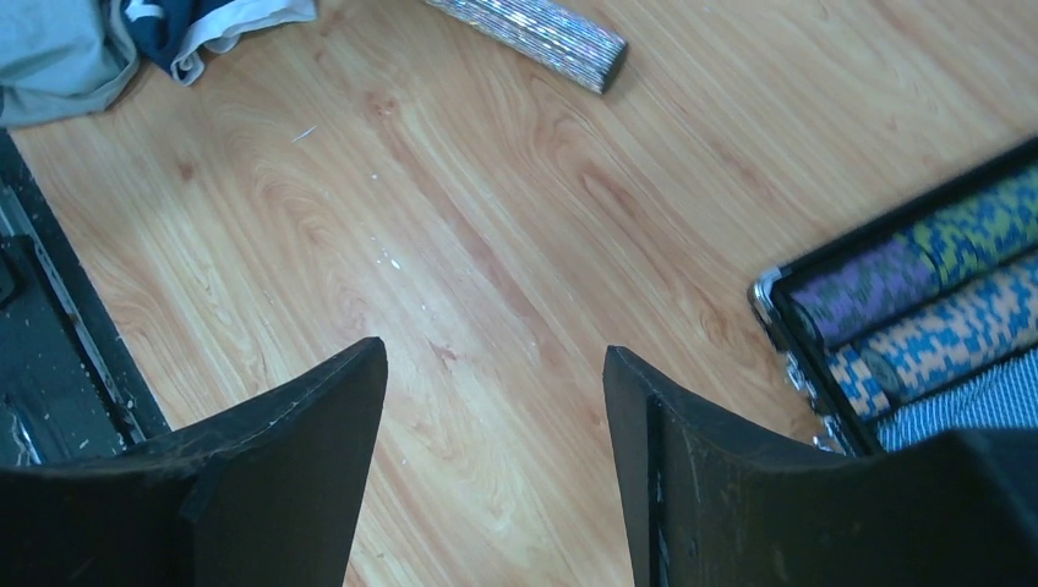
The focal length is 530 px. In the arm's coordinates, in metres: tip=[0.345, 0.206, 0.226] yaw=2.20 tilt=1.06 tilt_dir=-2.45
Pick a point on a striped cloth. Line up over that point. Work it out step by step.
Striped cloth: at (993, 402)
Where the gripper would land: (543, 371)
Gap right in the image: about 0.250 m
Gap up in the image: about -0.021 m
Image right, in the arm's axes = (cos(yaw), sin(yaw)) = (cos(2.20), sin(2.20)) = (-0.589, 0.808)
Image up, in the arm's axes = (-sin(yaw), cos(yaw)) = (-0.808, -0.589)
Move = gap right * image right + gap up * image up = 0.250 * (-0.589, 0.808) + (-0.021) * (-0.808, -0.589) = (-0.130, 0.214) m
Target = tip + move = (0.345, 0.206) + (-0.130, 0.214) = (0.215, 0.420) m
Length of the move = sqrt((-0.130)^2 + 0.214^2) = 0.250 m
Lined up before moving (within 0.02 m)? 0.250 >= 0.02, so no
